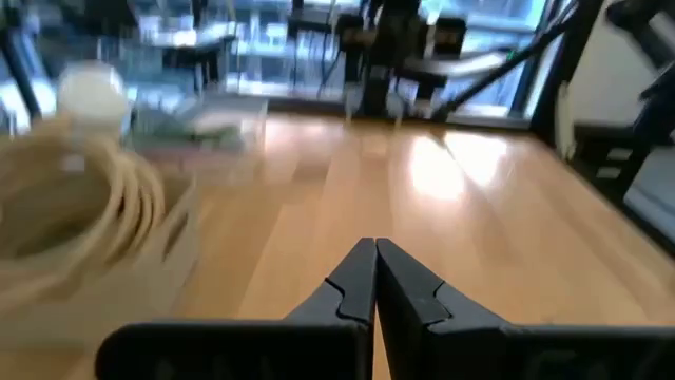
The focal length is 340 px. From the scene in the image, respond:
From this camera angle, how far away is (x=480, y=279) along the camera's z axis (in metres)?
0.346

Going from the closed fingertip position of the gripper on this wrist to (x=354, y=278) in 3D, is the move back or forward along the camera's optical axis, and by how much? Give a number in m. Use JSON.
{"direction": "back", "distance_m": 0.035}

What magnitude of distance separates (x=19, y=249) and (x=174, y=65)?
2926 millimetres

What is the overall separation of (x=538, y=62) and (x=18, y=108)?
315.0 cm

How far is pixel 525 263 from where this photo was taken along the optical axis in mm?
373

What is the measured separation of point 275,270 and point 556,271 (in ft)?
0.977

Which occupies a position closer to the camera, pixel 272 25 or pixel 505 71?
pixel 505 71

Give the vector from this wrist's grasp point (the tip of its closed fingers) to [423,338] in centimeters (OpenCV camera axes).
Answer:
(0.4, 0.6, -5.0)

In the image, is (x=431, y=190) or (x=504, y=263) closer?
(x=504, y=263)

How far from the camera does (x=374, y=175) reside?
1.724ft

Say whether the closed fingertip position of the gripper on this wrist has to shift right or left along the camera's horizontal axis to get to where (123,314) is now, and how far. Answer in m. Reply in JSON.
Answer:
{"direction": "left", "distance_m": 0.162}

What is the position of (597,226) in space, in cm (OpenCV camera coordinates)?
(34.1, 4.4, 44.8)

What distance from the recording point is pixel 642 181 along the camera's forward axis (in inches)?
29.92

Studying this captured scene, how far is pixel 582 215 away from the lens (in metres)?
0.469

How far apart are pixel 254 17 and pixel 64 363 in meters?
3.314

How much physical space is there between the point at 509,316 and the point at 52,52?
12.575 ft

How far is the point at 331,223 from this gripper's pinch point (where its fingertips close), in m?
0.302

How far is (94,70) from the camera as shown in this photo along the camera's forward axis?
13.41 inches

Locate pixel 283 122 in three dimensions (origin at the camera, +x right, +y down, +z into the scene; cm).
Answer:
(-11.6, -14.2, 69.0)

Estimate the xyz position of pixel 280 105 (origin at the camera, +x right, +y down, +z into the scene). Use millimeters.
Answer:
(-135, -196, 758)

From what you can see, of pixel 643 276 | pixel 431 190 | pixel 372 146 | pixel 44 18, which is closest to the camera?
pixel 643 276

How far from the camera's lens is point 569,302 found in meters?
0.328

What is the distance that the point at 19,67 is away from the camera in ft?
7.368

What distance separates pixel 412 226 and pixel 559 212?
0.736 ft

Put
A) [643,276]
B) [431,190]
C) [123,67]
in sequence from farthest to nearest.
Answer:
[123,67] → [431,190] → [643,276]

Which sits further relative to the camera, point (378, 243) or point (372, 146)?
point (372, 146)

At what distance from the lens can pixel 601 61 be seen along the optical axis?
2.418ft
